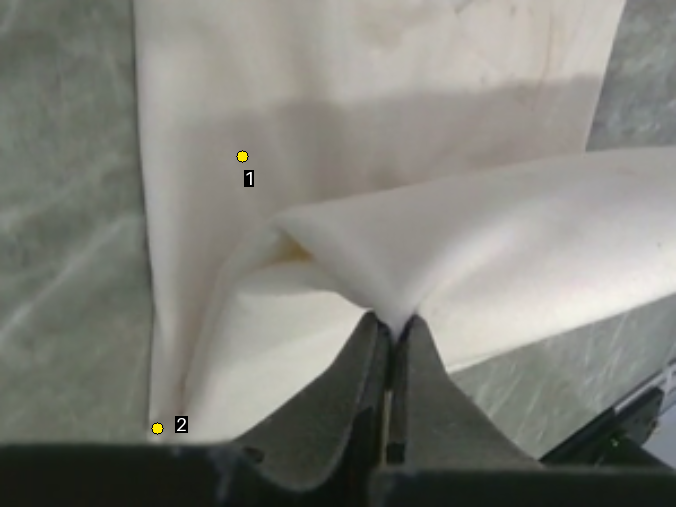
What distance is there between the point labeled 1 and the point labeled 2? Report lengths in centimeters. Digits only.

11.9

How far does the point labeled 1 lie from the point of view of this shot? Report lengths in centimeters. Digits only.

26.4

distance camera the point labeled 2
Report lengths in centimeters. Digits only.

29.6

